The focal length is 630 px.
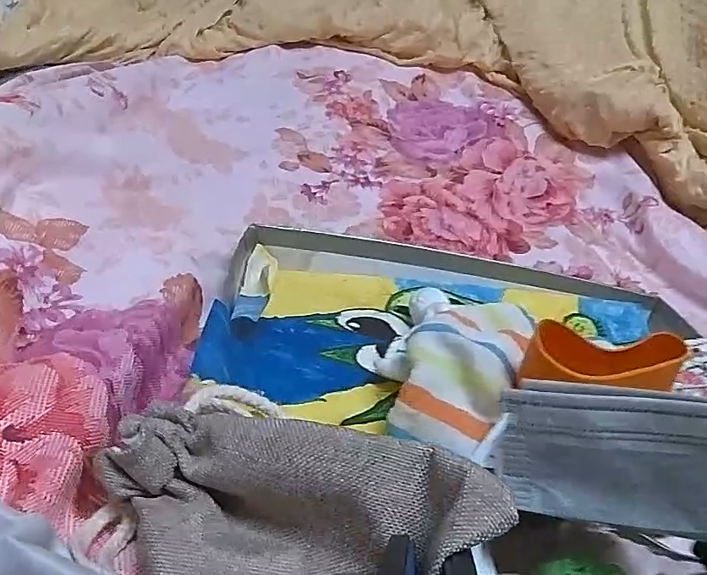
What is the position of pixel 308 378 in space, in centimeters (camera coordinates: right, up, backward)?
(-2.5, -5.0, -34.9)

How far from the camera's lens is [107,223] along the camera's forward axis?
15.34 inches

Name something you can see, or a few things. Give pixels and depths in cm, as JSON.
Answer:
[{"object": "grey face mask", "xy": [621, 453], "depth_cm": 18.8}, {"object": "blue-and-yellow picture sheet", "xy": [286, 360], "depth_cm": 36.1}, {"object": "striped pastel cloth", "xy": [456, 377], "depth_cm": 30.3}, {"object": "flowered bedspread", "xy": [100, 190], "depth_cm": 41.1}, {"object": "grey drawstring pouch", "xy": [303, 504], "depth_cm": 17.1}, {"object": "shallow grey box", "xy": [337, 239], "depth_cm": 46.9}]

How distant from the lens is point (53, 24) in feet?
2.139

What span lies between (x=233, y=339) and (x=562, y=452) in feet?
0.608

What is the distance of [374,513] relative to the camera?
0.157 meters

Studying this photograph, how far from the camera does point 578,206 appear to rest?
67.0cm

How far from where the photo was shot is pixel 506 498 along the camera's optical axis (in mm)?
143

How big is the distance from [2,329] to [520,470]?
0.238 m

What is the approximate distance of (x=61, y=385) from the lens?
0.764 feet

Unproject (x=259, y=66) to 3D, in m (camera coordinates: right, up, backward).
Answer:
(-0.114, 0.262, -0.711)

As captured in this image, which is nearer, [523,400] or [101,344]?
[523,400]

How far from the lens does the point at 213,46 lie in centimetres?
72.7

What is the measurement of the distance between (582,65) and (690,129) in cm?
16.3

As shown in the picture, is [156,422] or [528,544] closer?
[156,422]

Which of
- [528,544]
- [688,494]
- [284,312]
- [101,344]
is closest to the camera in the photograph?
[688,494]

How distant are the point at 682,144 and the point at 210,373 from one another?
0.648 metres

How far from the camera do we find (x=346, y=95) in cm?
69.7
